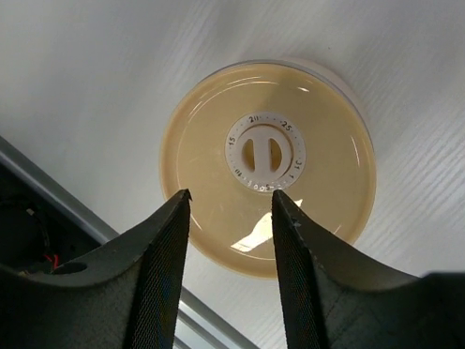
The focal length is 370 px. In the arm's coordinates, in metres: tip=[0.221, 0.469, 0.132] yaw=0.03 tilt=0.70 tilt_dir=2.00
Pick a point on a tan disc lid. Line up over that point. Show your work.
Tan disc lid: at (262, 128)
Going straight down, the gripper lands at: (256, 165)
Offset right in the image ~ 0.003 m
Offset up in the image ~ 0.020 m
Image right, in the arm's axes = (cos(yaw), sin(yaw)) = (cos(0.03), sin(0.03)) = (1.000, 0.030)
Image up, in the arm's axes = (-sin(yaw), cos(yaw)) = (-0.030, 1.000)
Move = offset right * image right + offset up * image up = 0.003 * (1.000, 0.030) + 0.020 * (-0.030, 1.000) = (0.002, 0.020) m
Goal = tip + move = (0.221, 0.469) + (0.002, 0.020) = (0.223, 0.489) m
Distance to move = sqrt(0.002**2 + 0.020**2) = 0.02010 m
Already lined up (within 0.02 m)? 0.02010 >= 0.02, so no
